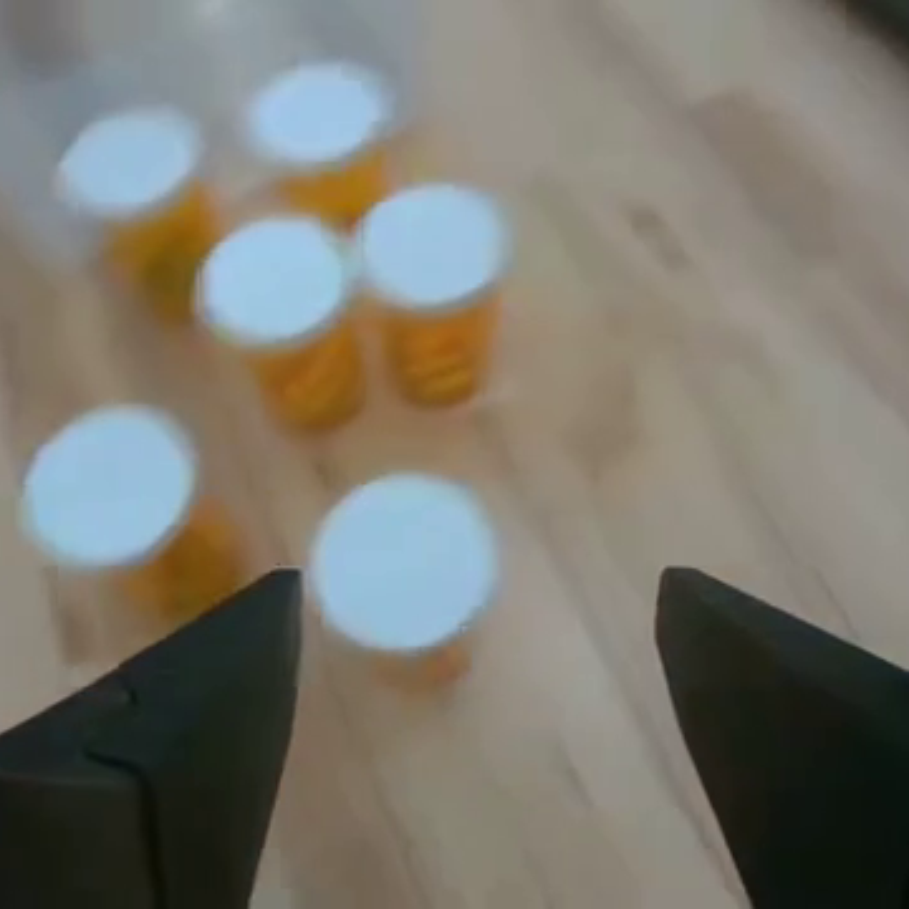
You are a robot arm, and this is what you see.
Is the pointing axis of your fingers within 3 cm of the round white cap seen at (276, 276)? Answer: No.
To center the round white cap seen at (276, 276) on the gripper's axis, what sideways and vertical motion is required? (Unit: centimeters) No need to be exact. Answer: left: 5 and up: 2
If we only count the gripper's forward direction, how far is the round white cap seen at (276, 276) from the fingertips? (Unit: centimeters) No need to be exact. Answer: 15
